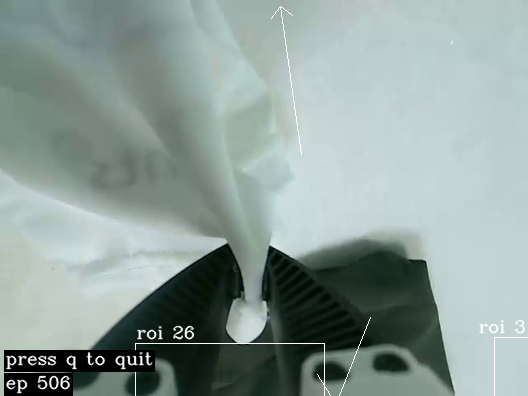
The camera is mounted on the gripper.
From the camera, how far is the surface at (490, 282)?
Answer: It's about 25.6 cm away.
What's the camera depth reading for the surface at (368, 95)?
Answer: Depth: 19.6 cm.
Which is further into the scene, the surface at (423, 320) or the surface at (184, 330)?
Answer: Looks like the surface at (423, 320).
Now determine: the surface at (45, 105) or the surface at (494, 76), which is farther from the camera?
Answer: It would be the surface at (494, 76).
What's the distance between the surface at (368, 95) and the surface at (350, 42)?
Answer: Around 2.8 cm.
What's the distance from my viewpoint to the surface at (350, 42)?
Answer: I'd say 18.5 cm.
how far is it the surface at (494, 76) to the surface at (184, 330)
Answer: Roughly 20.8 cm.
